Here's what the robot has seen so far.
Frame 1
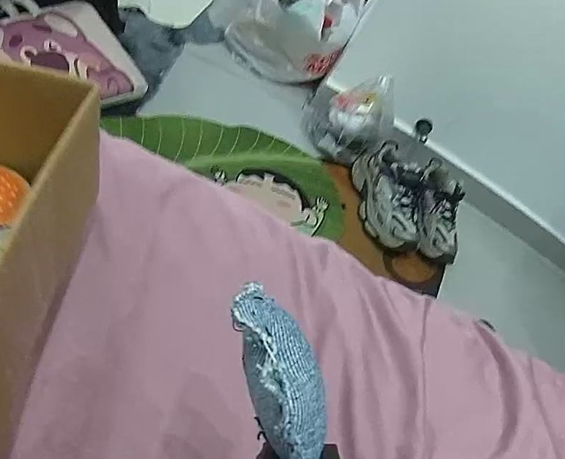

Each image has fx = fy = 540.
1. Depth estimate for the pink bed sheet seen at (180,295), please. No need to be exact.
Around 29 centimetres.
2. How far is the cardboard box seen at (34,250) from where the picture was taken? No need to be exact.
Somewhere near 19 centimetres.
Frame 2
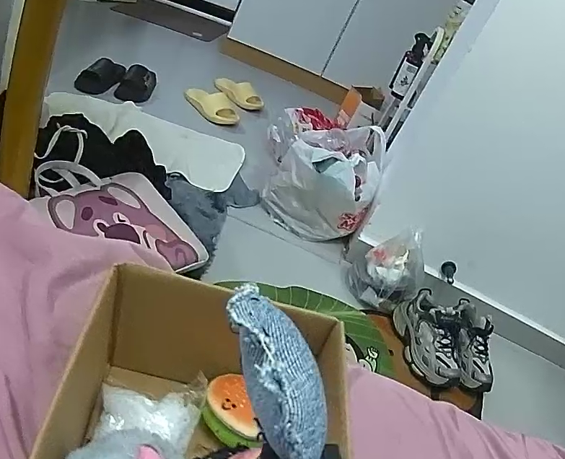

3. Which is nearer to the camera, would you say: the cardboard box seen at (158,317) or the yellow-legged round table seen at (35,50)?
It's the cardboard box.
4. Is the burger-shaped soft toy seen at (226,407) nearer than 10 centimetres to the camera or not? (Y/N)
N
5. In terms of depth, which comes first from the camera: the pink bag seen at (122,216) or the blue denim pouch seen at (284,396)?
The blue denim pouch sits closer.
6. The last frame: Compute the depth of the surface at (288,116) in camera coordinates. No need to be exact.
162 centimetres or so.
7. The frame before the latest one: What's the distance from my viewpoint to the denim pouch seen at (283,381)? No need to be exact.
The depth is 12 centimetres.
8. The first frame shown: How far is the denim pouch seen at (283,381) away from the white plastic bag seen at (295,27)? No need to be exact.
Roughly 110 centimetres in a straight line.
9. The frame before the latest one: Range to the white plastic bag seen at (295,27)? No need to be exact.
Approximately 111 centimetres.
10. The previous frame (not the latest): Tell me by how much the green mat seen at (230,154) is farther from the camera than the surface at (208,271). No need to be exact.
The green mat seen at (230,154) is farther by 72 centimetres.
